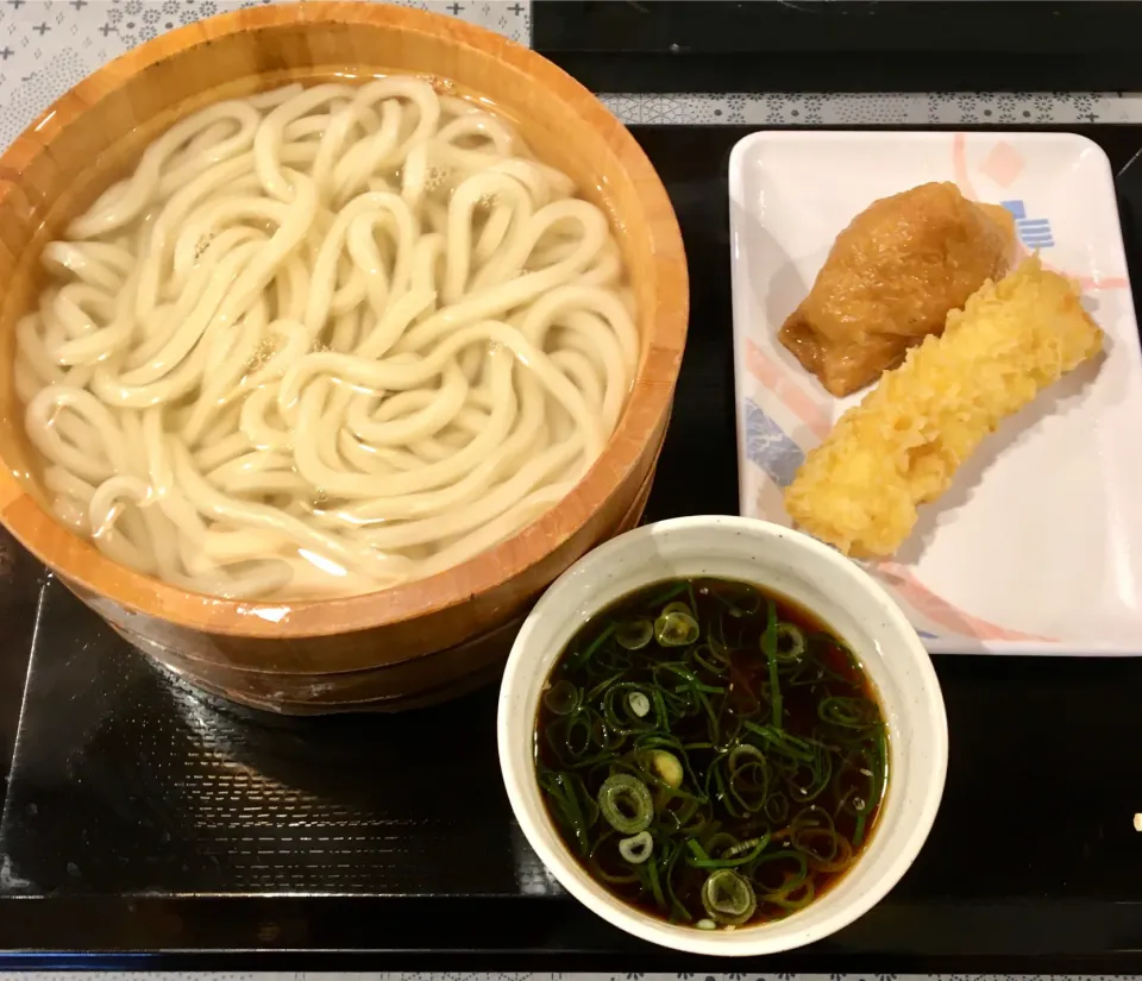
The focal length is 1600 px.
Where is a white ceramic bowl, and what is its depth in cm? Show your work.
Position in the image: (804, 588)
Edges: (544, 598), (933, 816)
Size in the image = √((933 − 544)² + (816 − 598)²) = 446 px
Physical size ≈ 12.3 cm
Depth = focal length × physical size ÷ size in the image = 1600 × 12.3 ÷ 446 = 44.1 cm
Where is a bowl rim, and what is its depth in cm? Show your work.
Position in the image: (696, 936)
Edges: (500, 747), (946, 765)
Size in the image = √((946 − 500)² + (765 − 747)²) = 446 px
Physical size ≈ 11.7 cm
Depth = focal length × physical size ÷ size in the image = 1600 × 11.7 ÷ 446 = 42.0 cm
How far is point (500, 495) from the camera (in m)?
0.46
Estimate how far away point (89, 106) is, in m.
0.48
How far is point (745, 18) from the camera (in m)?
0.65
